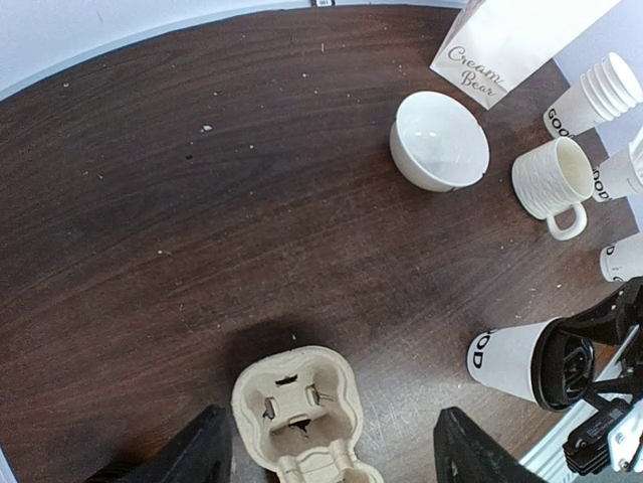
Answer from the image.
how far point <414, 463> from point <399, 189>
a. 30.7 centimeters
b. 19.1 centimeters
a
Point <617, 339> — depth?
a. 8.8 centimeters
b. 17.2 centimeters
b
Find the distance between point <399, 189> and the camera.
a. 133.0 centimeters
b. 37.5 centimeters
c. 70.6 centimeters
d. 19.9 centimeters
b
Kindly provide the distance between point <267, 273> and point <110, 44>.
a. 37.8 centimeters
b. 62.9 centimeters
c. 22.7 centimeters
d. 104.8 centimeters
a
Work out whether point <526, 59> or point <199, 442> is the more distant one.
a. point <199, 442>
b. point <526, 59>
b
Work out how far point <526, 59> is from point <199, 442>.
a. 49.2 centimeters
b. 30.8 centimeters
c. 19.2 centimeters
a
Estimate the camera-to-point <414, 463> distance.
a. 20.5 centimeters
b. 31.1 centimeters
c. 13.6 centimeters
b
